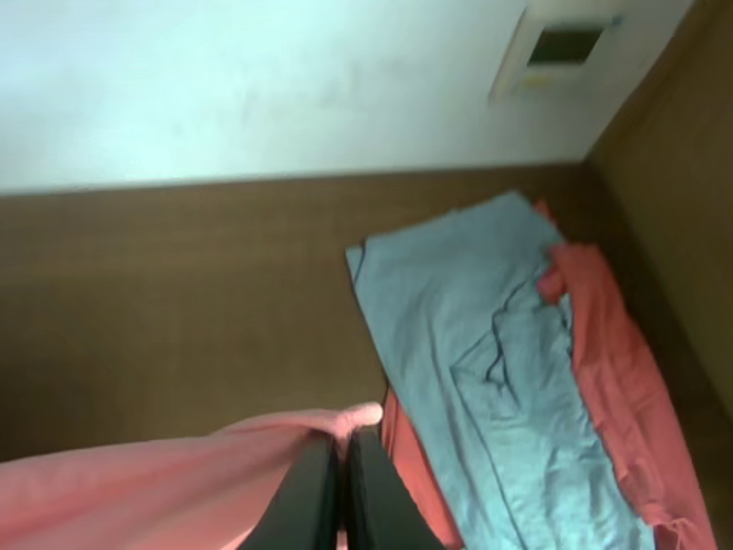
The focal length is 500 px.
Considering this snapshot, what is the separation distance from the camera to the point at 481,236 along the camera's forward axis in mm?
722

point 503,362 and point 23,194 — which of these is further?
point 23,194

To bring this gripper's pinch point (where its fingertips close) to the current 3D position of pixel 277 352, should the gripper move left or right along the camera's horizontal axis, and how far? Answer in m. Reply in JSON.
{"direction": "left", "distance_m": 0.103}

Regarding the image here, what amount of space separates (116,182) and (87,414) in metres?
0.33

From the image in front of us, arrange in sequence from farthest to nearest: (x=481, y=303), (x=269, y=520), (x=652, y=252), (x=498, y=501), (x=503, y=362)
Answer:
(x=652, y=252), (x=481, y=303), (x=503, y=362), (x=498, y=501), (x=269, y=520)

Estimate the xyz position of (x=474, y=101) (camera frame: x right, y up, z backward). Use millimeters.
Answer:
(148, 240, -693)

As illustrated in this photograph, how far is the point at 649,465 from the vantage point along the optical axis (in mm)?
524

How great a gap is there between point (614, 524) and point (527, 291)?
0.28 metres

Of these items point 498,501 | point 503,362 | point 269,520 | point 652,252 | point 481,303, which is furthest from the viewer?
point 652,252

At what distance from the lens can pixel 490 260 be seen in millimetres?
690

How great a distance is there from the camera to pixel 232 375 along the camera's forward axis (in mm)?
573

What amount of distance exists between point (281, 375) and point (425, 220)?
1.015 ft

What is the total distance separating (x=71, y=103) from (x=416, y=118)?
440 millimetres

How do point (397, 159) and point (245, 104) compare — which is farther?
point (397, 159)

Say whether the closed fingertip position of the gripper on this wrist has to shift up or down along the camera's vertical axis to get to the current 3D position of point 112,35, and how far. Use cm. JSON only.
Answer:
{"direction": "up", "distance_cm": 28.9}

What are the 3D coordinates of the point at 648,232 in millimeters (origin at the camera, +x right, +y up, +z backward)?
(416, 62, -752)

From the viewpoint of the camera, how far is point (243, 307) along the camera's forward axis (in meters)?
0.62

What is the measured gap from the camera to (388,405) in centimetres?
57.2

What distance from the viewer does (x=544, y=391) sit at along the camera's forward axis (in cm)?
58.2

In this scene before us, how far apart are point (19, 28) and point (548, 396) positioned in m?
0.69

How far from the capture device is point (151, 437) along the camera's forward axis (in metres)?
0.53

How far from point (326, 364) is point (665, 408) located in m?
0.38

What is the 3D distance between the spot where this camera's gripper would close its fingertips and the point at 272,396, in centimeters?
49.4

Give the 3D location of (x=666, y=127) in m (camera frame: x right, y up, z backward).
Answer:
(0.415, 0.204, -0.704)

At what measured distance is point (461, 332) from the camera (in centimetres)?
62.4

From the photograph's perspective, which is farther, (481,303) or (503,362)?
(481,303)

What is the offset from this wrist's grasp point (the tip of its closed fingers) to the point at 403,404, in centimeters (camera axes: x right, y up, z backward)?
(4.8, -11.3, -47.6)
